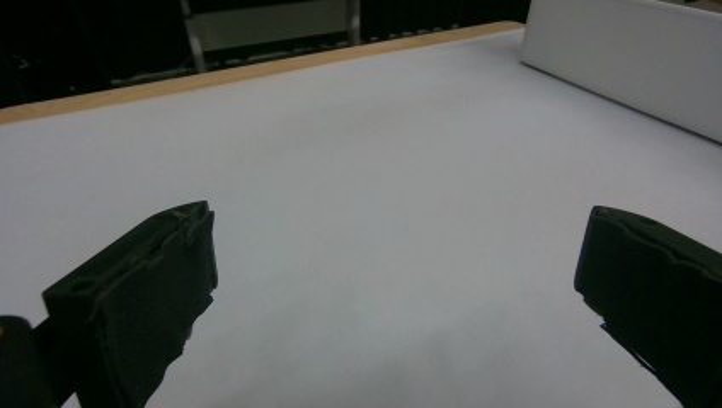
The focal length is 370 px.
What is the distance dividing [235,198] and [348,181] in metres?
0.081

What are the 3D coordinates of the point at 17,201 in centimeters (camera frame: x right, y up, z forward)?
(-23.5, 0.2, 25.1)

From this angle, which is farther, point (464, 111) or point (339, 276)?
point (464, 111)

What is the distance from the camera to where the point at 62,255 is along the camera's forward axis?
21.5 cm

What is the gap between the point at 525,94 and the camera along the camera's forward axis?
1.303ft

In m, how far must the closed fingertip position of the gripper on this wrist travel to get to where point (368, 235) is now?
0.120

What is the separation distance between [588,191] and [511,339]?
15.1 cm

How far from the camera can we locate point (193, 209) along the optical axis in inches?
3.22

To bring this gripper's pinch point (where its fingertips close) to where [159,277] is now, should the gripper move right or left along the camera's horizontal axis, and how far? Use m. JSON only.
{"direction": "left", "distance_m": 0.047}

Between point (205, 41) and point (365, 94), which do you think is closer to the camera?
point (365, 94)

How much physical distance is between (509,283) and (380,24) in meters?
2.569

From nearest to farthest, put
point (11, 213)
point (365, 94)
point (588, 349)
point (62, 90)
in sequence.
point (588, 349) → point (11, 213) → point (365, 94) → point (62, 90)

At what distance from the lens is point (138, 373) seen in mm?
63

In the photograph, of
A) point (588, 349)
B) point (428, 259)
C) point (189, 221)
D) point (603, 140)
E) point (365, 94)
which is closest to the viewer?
point (189, 221)

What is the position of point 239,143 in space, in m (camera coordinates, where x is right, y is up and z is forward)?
(-0.103, 0.052, 0.313)

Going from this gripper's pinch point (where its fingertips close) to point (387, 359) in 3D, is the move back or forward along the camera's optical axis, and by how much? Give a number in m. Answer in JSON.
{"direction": "forward", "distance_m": 0.058}

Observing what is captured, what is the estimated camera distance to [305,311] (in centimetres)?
19.0

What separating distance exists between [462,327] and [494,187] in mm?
123

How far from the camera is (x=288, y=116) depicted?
0.352 meters

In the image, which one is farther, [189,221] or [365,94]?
[365,94]

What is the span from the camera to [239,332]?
18.0 centimetres

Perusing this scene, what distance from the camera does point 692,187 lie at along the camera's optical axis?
276 mm

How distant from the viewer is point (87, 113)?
0.352m

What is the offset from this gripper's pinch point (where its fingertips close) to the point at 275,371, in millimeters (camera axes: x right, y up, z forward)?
(-49, -68, 53)

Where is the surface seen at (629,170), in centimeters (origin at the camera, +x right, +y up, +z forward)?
(21.3, 2.7, 29.2)

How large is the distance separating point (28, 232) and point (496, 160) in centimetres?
32.9

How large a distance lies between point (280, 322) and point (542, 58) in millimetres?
426
